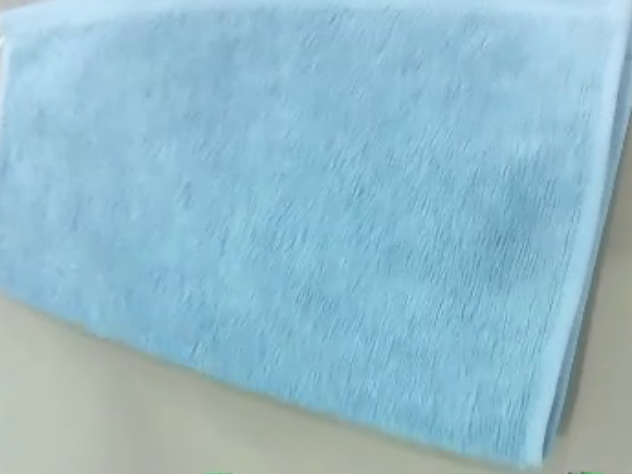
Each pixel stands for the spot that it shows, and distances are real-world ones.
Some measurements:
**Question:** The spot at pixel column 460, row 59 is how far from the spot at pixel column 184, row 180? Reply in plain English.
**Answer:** The distance is about 13.9cm.

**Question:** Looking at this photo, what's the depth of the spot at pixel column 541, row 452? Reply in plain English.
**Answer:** 21.6cm from the camera.

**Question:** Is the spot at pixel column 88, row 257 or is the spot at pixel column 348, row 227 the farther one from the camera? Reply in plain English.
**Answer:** Looks like the spot at pixel column 88, row 257.

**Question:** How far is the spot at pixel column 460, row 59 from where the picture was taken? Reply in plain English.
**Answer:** About 23.4cm.

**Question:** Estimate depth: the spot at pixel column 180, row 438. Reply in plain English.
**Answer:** Around 32.1cm.

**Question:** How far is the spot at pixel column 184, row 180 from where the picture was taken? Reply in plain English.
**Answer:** The spot at pixel column 184, row 180 sits about 30.5cm away.

